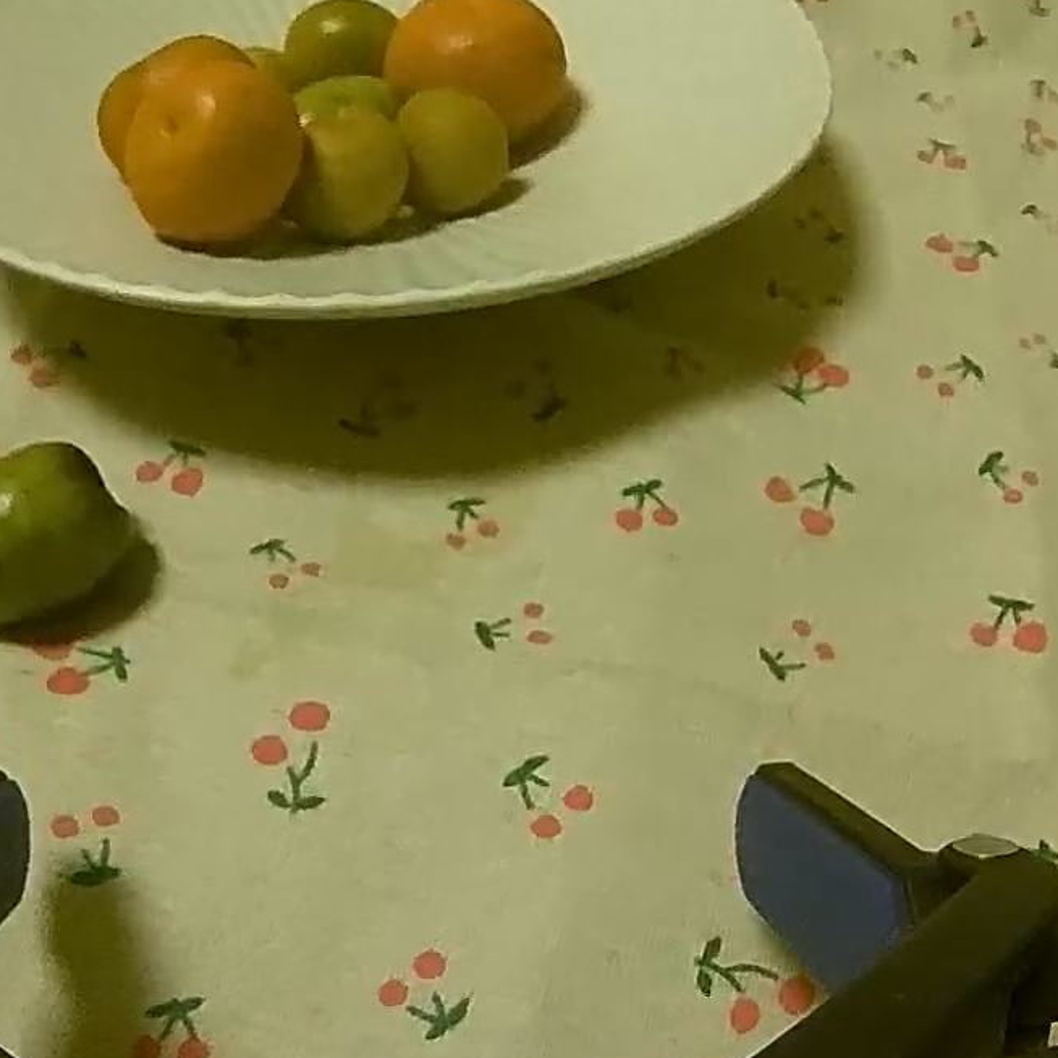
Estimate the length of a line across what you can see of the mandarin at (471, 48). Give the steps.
Real span ~ 4.2 cm
Edge pixels: (402, 17), (569, 92)
Apparent span = sqrt((569 - 402)**2 + (92 - 17)**2) = 183 px
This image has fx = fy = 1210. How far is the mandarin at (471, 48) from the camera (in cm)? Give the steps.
Depth = focal length * real span / apparent span = 1210 * 4.2 / 183 = 27.8 cm
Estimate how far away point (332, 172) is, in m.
0.228
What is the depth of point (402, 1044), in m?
0.147
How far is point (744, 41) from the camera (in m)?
0.262
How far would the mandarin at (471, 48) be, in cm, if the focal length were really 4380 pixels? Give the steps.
Depth = focal length * real span / apparent span = 4380 * 4.2 / 183 = 100.5 cm
